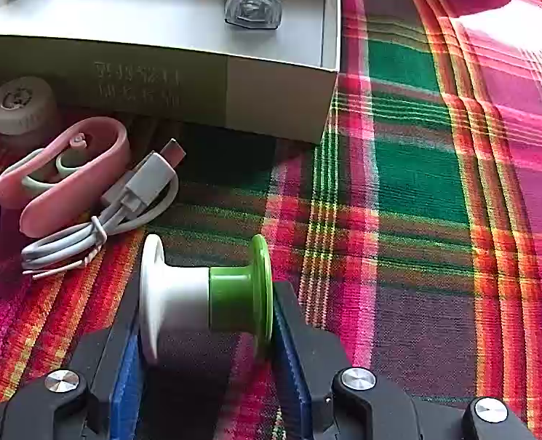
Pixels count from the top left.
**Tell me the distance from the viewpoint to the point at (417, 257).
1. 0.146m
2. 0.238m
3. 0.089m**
1.

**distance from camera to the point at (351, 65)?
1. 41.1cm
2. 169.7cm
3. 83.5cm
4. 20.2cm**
4.

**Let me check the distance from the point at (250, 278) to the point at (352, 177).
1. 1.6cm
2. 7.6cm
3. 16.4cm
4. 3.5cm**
2.

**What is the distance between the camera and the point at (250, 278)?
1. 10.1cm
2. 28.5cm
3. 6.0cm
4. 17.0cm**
1.

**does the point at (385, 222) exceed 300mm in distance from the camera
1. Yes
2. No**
2.

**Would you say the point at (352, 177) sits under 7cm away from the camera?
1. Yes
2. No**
2.

